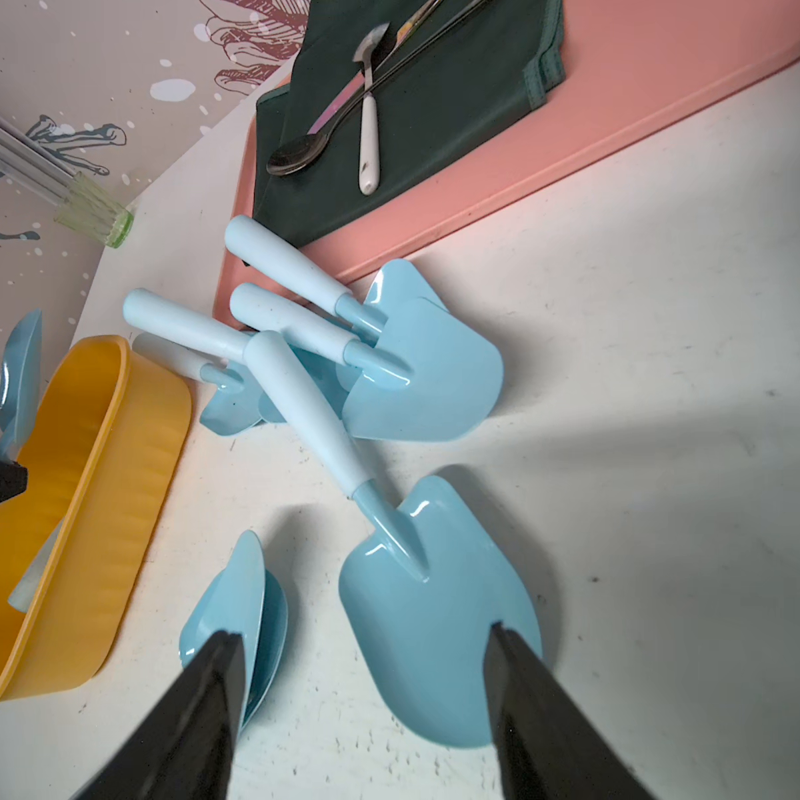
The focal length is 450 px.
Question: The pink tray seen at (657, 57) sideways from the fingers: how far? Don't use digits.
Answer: thirteen centimetres right

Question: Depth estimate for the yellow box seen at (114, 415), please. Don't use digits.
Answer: thirty centimetres

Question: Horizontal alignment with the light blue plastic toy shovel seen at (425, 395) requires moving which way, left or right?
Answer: right

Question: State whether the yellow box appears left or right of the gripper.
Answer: left

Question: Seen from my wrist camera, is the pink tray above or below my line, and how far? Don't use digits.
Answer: thirteen centimetres up

